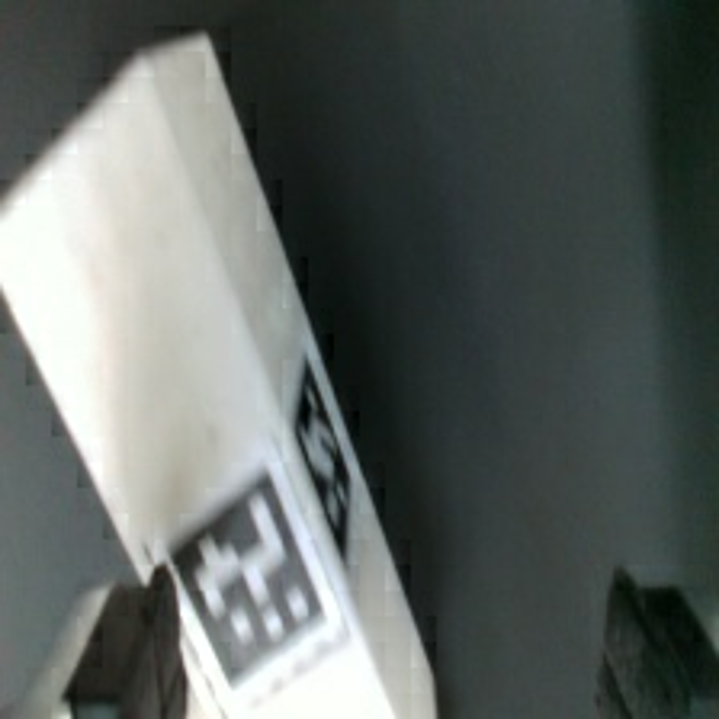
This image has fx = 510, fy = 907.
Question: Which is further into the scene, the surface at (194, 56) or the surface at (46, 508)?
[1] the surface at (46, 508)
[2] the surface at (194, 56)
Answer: 1

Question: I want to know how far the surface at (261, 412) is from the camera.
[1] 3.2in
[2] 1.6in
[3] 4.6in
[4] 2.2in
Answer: 1

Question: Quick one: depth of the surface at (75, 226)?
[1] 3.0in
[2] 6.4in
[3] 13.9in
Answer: 1

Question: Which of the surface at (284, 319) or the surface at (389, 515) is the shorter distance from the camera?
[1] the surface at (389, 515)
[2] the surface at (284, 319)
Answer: 2

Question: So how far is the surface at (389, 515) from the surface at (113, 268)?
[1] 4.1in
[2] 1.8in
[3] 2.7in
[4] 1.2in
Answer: 3

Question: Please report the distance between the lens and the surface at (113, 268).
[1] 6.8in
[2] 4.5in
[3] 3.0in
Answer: 3

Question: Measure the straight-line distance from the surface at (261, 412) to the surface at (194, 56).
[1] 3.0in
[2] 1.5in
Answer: 2

